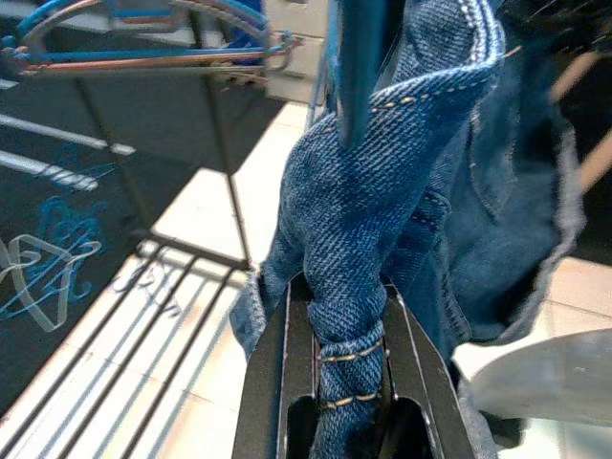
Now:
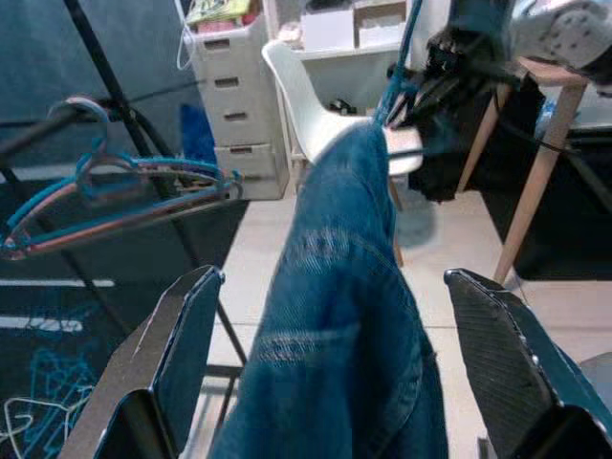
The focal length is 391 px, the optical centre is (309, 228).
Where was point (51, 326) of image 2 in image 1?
[67, 177]
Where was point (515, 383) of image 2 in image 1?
on the gripper
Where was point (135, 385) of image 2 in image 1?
on the gripper
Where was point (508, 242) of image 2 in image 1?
hidden
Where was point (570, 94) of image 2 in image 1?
out of view
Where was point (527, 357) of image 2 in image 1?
on the gripper
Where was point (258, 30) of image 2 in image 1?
out of view
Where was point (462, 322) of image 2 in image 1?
on the gripper
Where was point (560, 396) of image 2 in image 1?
on the gripper
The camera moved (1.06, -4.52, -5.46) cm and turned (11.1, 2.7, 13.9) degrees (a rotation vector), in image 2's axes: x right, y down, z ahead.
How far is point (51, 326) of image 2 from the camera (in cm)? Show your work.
In image 1: (67, 177)
Lens distortion: small
Corrected for the turn = (67, 177) rotated by (-11.1, -2.7, -13.9) degrees = (43, 316)
Disparity in y = 316 - 326 = -10 px
Pixels from centre = 316 - 228 = 88 px
Depth = (focal length * move down - pixels from centre * move ahead) / disparity = (391 * (-4.52) - 88 * (-5.46)) / (-10) = (-1767.32 - (-480.48)) / (-10) = -1286.84 / (-10) = 128.7 cm
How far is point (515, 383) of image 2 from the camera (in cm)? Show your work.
In image 1: it moves with the camera, so can't triangulate
Estimated depth ~ 7.5 cm
